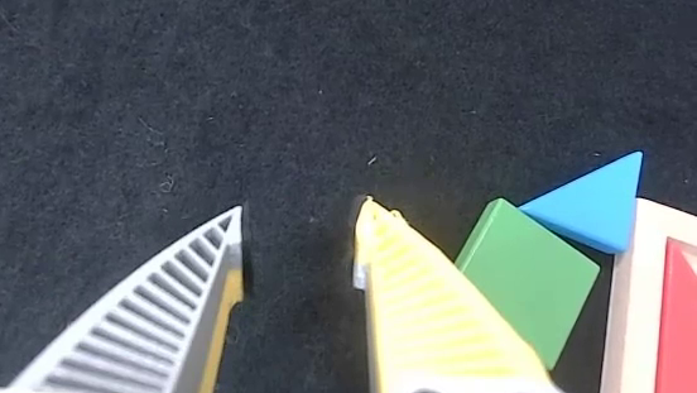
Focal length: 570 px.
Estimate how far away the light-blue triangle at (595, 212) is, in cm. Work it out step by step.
True size ≈ 2.5 cm
Edges: (579, 177), (615, 253)
Apparent size = √((615 − 579)² + (253 − 177)²) = 84 px
Depth = focal length × true size / apparent size = 570 × 2.5 / 84 = 17.0 cm
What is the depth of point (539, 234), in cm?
16.6
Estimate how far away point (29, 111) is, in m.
0.17
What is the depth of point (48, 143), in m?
0.17
